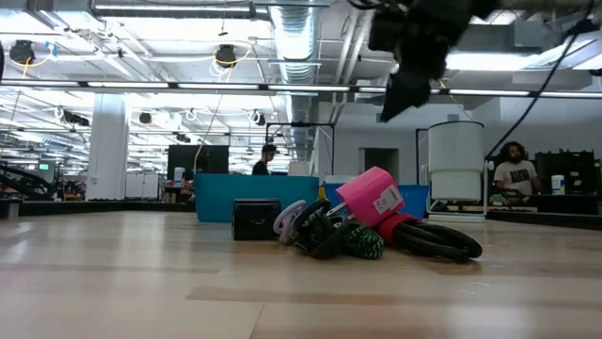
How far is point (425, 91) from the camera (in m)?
0.41
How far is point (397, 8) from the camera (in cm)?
37.3
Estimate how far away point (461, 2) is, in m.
0.38
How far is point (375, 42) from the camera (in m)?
0.42
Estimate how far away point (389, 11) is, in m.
0.37
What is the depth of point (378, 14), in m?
0.39
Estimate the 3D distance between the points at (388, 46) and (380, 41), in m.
0.01
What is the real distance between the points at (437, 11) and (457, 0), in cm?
10.7
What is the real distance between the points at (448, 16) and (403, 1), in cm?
9.0
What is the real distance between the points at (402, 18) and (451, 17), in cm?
9.1
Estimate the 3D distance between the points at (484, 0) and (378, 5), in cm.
14.3
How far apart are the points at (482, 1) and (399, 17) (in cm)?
12.0
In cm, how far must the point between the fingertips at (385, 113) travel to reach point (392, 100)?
2.4
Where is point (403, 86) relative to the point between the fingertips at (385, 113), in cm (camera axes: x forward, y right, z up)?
-2.4, 1.5, 2.8
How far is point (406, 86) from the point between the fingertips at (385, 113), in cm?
4.2
